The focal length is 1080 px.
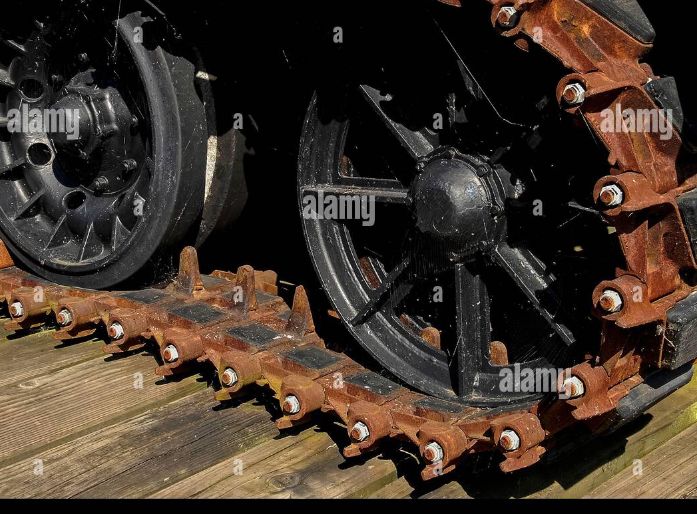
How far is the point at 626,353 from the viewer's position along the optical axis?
2.75 metres

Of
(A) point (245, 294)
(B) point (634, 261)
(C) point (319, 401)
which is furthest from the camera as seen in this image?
(A) point (245, 294)

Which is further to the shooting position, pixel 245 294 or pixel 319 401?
pixel 245 294

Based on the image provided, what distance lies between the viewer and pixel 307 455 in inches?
129

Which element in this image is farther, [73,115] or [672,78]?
[73,115]

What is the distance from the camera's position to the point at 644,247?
2.66 meters

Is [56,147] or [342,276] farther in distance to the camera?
[56,147]

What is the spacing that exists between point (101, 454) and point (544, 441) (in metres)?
1.33

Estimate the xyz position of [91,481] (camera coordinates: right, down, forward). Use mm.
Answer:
(-742, 649, 3108)

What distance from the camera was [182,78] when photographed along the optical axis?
373 cm

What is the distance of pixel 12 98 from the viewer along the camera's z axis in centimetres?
442

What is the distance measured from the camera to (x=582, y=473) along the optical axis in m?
3.20

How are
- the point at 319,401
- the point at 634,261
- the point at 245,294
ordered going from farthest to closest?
the point at 245,294 → the point at 319,401 → the point at 634,261

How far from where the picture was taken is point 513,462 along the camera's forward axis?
9.37 feet

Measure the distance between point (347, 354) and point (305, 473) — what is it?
0.70 m

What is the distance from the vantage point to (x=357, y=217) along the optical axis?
349 cm

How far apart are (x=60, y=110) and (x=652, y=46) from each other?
2255 millimetres

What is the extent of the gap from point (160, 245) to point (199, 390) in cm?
55

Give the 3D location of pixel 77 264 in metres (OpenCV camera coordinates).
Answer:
(-1.04, 0.03, 4.13)

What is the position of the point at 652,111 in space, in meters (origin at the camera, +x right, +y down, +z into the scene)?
(0.73, -0.35, 2.60)

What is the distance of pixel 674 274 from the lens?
8.93 feet

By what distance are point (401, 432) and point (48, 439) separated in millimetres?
1119

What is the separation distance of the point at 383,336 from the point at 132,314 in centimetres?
94
